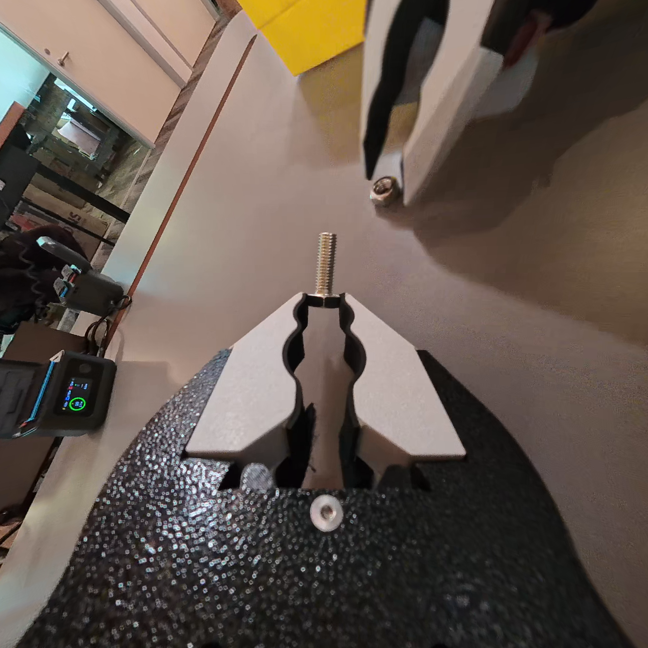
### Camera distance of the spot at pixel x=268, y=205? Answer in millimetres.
~251 millimetres.

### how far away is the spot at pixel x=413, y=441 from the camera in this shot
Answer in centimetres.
~6.6 centimetres.

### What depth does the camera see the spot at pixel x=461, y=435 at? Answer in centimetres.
~6.7 centimetres.

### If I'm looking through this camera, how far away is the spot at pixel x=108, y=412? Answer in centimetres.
~28.2 centimetres.

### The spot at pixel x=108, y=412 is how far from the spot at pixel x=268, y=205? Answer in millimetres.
~267 millimetres.

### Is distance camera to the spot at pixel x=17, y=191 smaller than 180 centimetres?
Yes.

